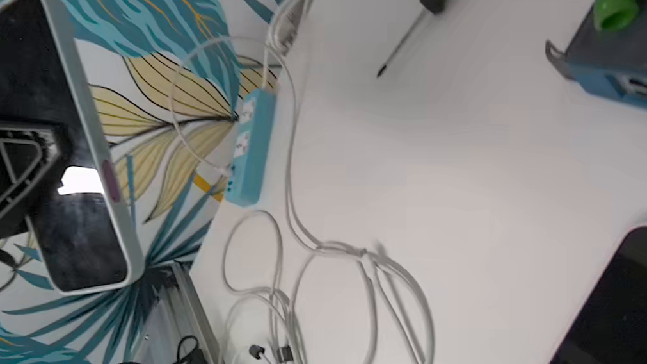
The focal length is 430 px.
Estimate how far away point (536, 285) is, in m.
0.288
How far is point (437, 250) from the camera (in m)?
0.356
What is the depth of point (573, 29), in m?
0.314
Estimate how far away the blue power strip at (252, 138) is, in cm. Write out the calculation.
True size ≈ 16.4 cm
Edge pixels: (242, 206), (260, 89)
Apparent size = √((260 - 242)² + (206 - 89)²) = 118 px
Depth = focal length × true size / apparent size = 430 × 16.4 / 118 = 59.8 cm
